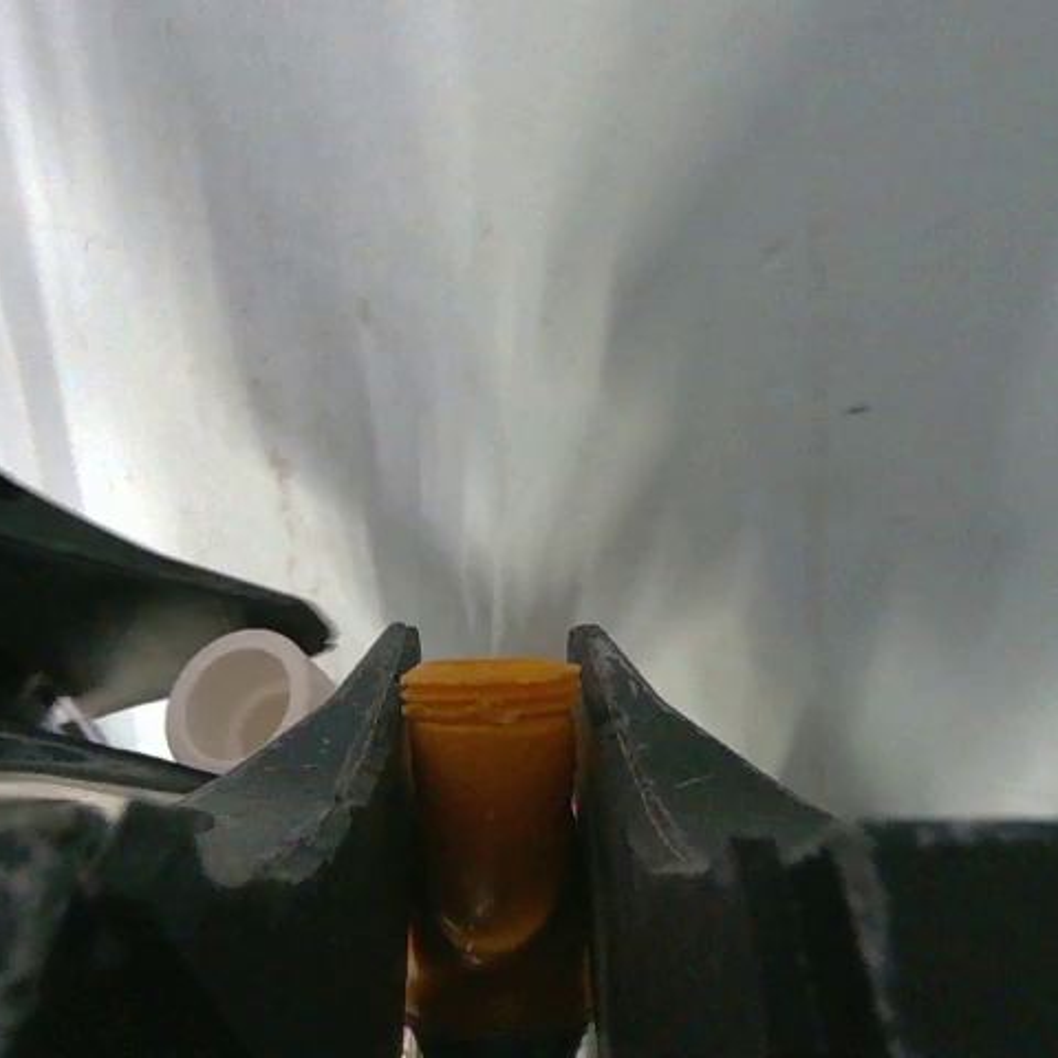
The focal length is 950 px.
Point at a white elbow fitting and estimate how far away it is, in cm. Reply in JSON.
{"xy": [250, 684], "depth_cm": 20.1}
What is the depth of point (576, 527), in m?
0.17
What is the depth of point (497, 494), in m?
0.19
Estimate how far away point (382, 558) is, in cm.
23.0
